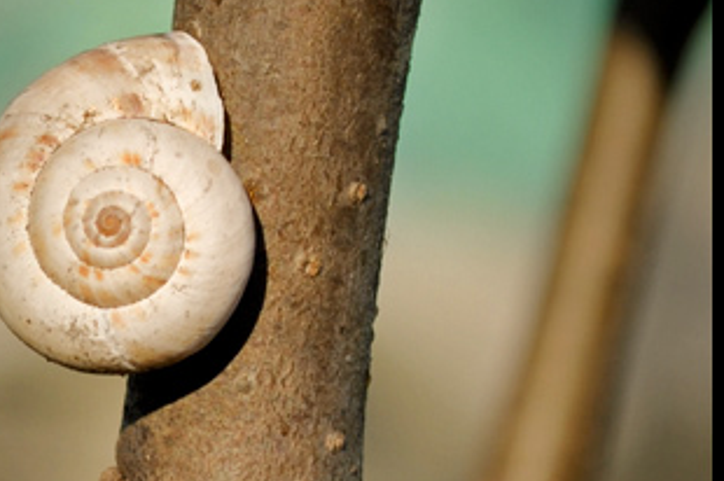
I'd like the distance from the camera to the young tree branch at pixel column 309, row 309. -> approximately 9.4cm
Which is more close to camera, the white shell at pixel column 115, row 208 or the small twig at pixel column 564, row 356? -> the white shell
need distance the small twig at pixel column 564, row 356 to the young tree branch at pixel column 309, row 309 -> approximately 6.1cm
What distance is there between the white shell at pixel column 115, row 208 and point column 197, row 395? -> approximately 1.0cm
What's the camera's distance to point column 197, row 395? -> approximately 9.5cm
